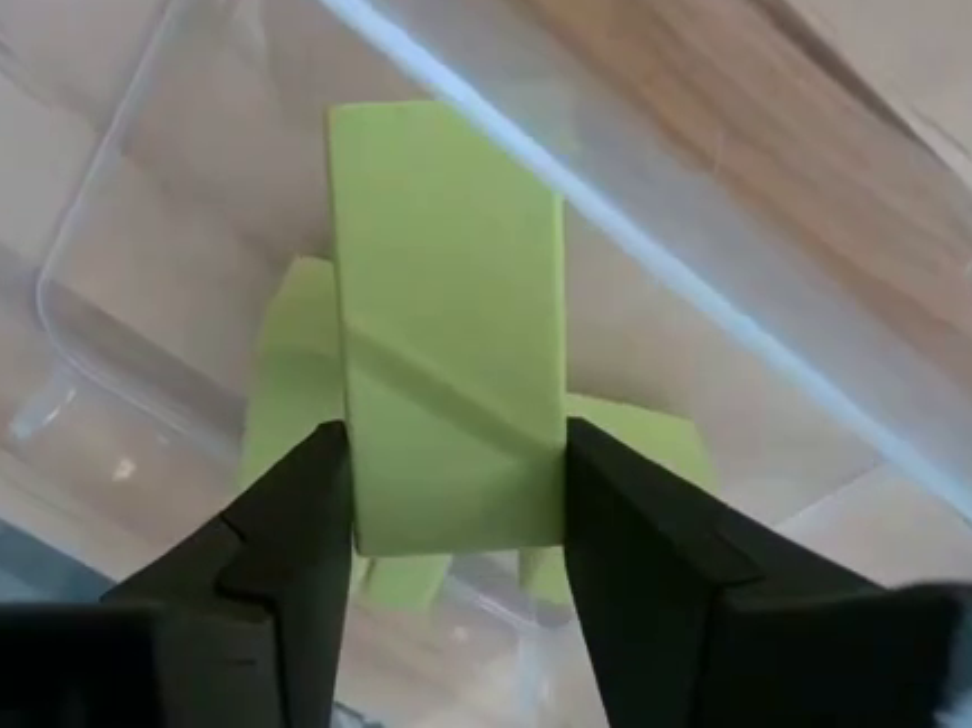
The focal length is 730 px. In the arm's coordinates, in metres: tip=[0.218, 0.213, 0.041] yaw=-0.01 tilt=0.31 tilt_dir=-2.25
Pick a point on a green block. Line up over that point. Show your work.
Green block: pixel (444, 213)
Where the gripper would land: (457, 450)
Gap right in the picture ≈ -0.004 m
Gap up in the picture ≈ 0.038 m
Picture right, in the arm's axes = (cos(yaw), sin(yaw)) = (cos(-0.01), sin(-0.01)) = (1.000, -0.010)
Picture up, in the arm's axes = (-sin(yaw), cos(yaw)) = (0.010, 1.000)
Move = gap right * picture right + gap up * picture up = -0.004 * (1.000, -0.010) + 0.038 * (0.010, 1.000) = (-0.004, 0.038) m
Target = tip + move = (0.218, 0.213) + (-0.004, 0.038) = (0.214, 0.251) m
Length of the move = sqrt((-0.004)^2 + 0.038^2) = 0.038 m
Lined up already (within 0.02 m)? 0.038 >= 0.02, so no
